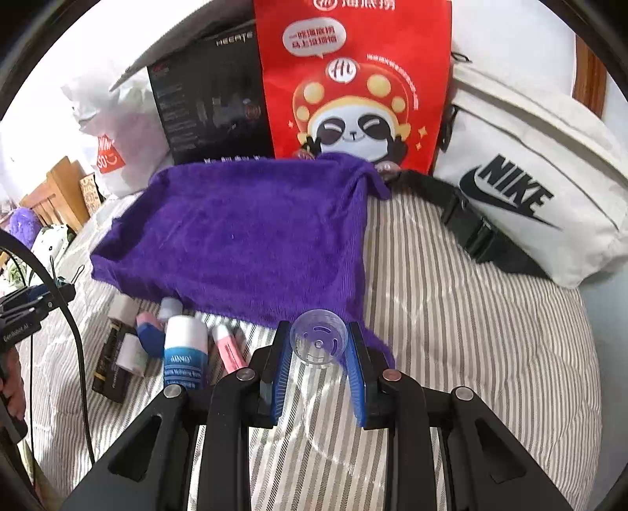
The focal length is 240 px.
So is pixel (196, 203) further from the camera than 400 millimetres, would you say?
No.

So is pixel (295, 127) further from the camera than 590 millimetres, would you say?
No.

So is pixel (491, 223) further from the camera than 400 millimetres, would you say?
No.

So is pixel (334, 204) further from the camera than 350 millimetres, would you say?
No.

So is pixel (327, 434) further from the camera than 300 millimetres, would you say?
No.

So is pixel (287, 437) further from the camera than 80 millimetres, would you say?
Yes.

distance pixel (196, 203) and pixel (295, 127)
Measure in millimeters.
The distance is about 173 millimetres.

